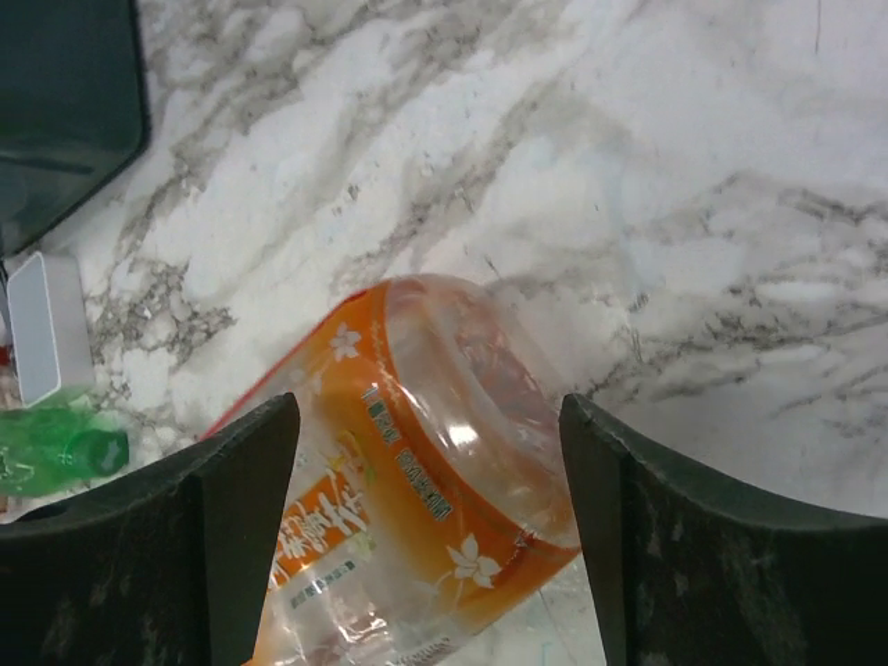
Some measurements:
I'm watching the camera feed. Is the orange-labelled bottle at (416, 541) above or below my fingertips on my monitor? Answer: below
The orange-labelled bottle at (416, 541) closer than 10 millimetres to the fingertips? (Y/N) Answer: N
